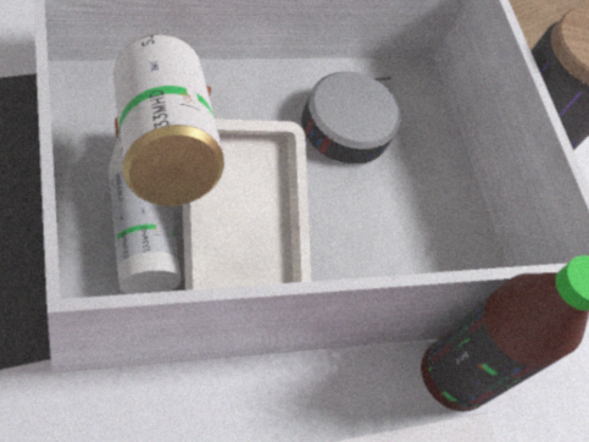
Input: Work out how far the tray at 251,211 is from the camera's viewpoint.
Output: around 23.8 inches
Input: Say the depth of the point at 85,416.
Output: around 21.4 inches
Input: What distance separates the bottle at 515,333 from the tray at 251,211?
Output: around 8.4 inches
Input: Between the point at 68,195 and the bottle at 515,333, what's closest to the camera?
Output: the bottle at 515,333
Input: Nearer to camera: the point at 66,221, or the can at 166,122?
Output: the can at 166,122
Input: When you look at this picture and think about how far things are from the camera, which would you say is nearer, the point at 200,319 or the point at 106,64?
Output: the point at 200,319
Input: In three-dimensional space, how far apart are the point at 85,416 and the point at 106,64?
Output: around 12.8 inches
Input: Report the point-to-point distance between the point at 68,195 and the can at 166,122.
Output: around 7.4 inches
